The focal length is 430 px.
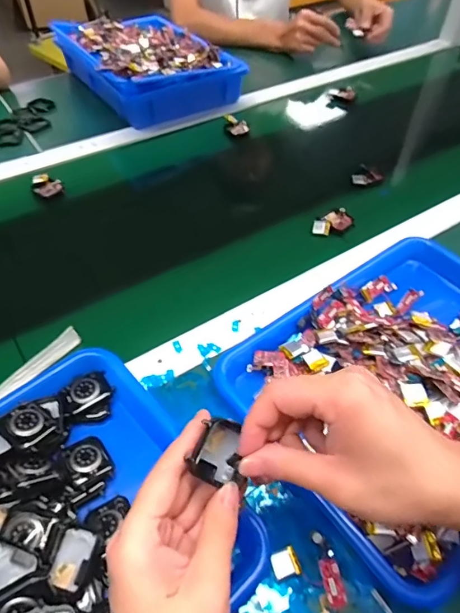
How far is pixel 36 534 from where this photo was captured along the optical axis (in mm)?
302

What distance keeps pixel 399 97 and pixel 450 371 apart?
1024 mm

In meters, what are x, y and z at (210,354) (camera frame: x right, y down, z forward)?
(-0.020, 0.050, 0.442)

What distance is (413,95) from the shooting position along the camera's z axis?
1138mm

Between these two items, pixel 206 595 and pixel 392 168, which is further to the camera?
pixel 392 168

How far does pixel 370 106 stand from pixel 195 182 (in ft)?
1.81

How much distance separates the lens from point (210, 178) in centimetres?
126.4

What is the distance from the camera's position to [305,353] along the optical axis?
431mm

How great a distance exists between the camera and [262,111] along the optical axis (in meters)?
1.38

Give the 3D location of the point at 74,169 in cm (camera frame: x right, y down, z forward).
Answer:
(-28.9, -25.4, 79.3)

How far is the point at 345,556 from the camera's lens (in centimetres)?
32.9

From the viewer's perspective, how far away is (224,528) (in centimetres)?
24.0

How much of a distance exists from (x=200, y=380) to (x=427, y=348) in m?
0.23

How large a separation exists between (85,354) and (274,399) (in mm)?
228

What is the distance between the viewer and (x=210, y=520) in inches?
9.52

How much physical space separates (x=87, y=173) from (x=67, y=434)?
1.880 feet

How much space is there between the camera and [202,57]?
759mm

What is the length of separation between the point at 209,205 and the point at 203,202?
0.02 metres

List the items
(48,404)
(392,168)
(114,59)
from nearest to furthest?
(48,404) < (114,59) < (392,168)

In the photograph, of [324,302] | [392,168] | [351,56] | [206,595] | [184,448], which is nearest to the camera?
[206,595]

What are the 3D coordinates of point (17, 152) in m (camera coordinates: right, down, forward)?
(-0.340, -0.247, 0.684)
